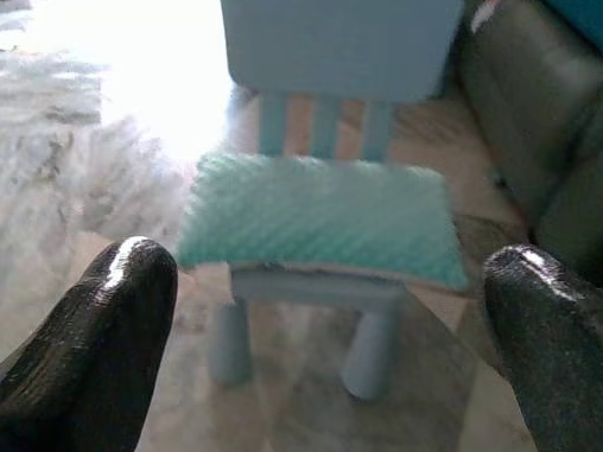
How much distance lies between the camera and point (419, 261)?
2.317 feet

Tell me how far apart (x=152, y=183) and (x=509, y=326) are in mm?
1342

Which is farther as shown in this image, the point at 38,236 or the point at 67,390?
the point at 38,236

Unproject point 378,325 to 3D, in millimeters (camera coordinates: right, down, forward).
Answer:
(127, 167, 795)

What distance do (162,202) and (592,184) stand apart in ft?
3.341

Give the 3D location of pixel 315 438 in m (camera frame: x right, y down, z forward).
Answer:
(0.025, 0.388, 0.864)

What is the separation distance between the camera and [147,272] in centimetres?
8.7

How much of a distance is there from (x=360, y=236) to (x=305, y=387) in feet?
1.236

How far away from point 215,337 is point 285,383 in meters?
0.179

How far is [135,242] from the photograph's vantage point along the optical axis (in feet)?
0.307

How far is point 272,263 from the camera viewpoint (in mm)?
715

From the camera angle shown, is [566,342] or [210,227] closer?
[566,342]

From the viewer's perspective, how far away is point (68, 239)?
3.837ft

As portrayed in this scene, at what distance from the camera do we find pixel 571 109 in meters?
0.975

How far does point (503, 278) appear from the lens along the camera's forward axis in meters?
0.095

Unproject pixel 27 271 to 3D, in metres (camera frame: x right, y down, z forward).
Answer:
(-0.627, 0.104, 1.087)

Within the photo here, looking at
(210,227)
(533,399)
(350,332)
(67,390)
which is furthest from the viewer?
(350,332)

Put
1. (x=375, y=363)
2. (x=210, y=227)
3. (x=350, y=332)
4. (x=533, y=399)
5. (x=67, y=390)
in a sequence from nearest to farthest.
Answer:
(x=67, y=390) < (x=533, y=399) < (x=210, y=227) < (x=375, y=363) < (x=350, y=332)

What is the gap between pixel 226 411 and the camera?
0.886 metres

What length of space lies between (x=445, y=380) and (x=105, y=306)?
98.6 cm

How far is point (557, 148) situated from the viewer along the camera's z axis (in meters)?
1.028

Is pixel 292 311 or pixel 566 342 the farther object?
pixel 292 311

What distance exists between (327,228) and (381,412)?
0.411 meters
